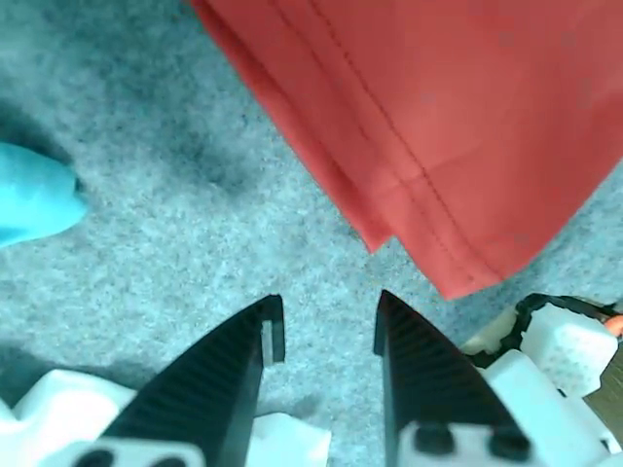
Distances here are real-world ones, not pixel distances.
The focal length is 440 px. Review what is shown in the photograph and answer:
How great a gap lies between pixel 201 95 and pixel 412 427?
9.0 centimetres

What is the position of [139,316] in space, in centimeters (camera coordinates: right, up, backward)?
(-5.8, -3.1, -15.9)

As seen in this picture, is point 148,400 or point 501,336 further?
point 501,336

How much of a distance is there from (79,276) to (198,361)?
62 mm

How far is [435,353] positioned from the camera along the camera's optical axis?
3.98 inches

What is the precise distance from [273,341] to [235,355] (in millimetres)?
16

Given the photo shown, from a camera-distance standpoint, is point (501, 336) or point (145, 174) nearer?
point (145, 174)

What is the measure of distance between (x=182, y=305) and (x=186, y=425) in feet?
0.270

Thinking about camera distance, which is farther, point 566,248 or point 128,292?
point 566,248

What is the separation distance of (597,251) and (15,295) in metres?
0.261

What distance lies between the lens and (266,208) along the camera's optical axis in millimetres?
145

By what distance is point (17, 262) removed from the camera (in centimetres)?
12.9

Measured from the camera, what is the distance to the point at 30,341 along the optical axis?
0.151 m

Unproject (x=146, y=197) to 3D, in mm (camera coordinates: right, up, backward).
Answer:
(-45, 9, -128)

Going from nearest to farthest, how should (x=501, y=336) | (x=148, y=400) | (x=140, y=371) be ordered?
1. (x=148, y=400)
2. (x=140, y=371)
3. (x=501, y=336)

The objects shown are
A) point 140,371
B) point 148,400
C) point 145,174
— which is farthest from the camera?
point 140,371

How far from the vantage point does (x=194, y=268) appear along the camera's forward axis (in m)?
0.152

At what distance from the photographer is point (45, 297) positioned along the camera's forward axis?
141 millimetres

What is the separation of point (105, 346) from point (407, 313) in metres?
0.113

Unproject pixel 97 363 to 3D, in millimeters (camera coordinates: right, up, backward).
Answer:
(-77, -51, -169)

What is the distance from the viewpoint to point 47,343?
0.154 metres

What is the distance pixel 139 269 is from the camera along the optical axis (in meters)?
0.145

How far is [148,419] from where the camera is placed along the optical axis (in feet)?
0.276
